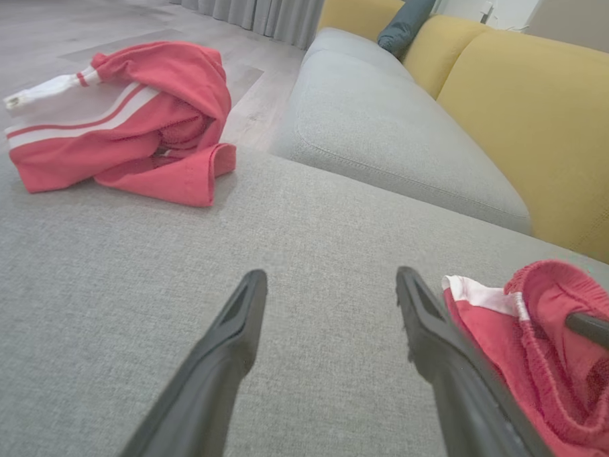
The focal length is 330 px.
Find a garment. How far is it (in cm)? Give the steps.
Position in the image: (119, 122)
Opposite edges: (120, 51), (120, 188)
Apparent size = 188 - 51 = 137 px
Actual size ~ 9.9 cm
Depth = focal length * actual size / apparent size = 330 * 9.9 / 137 = 23.8 cm
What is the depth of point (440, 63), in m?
1.545
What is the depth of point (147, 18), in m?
2.254
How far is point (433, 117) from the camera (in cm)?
92.9
